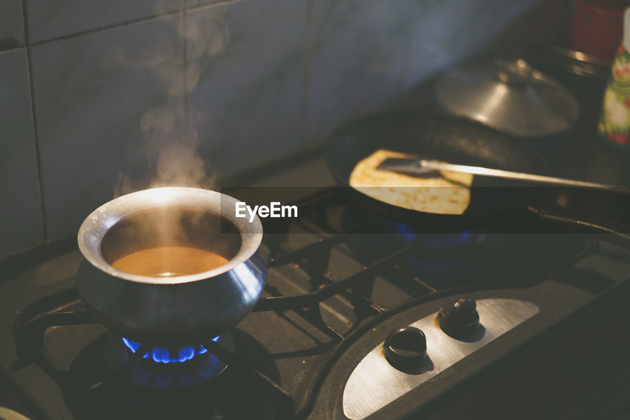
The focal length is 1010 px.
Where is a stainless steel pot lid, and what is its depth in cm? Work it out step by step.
Position in the image: (509, 98)
Edges: (437, 83), (578, 113)
Size in pixels = sqrt((578 - 437)**2 + (113 - 83)**2) = 144 px
Real size ~ 19.7 cm
Distance from the camera = focal length * real size / size in pixels = 1010 * 19.7 / 144 = 138.2 cm
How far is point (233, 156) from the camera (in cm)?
125.3
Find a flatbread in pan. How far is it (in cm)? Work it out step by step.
Position in the image: (411, 186)
Edges: (351, 174), (469, 199)
Size in pixels = sqrt((469 - 351)**2 + (199 - 174)**2) = 121 px
Real size ~ 14.7 cm
Distance from the camera = focal length * real size / size in pixels = 1010 * 14.7 / 121 = 122.7 cm
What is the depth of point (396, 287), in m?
1.115
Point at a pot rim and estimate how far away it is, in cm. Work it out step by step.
Position in the image: (160, 201)
Edges: (79, 231), (261, 225)
Size in pixels = sqrt((261 - 79)**2 + (231 - 225)**2) = 182 px
Real size ~ 17.2 cm
Distance from the camera = focal length * real size / size in pixels = 1010 * 17.2 / 182 = 95.5 cm
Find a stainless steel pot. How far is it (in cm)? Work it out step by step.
Position in the image: (173, 293)
Edges: (77, 274), (266, 270)
Size in pixels = sqrt((266 - 77)**2 + (274 - 270)**2) = 189 px
Real size ~ 16.8 cm
Distance from the camera = focal length * real size / size in pixels = 1010 * 16.8 / 189 = 89.8 cm
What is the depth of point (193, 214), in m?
0.994
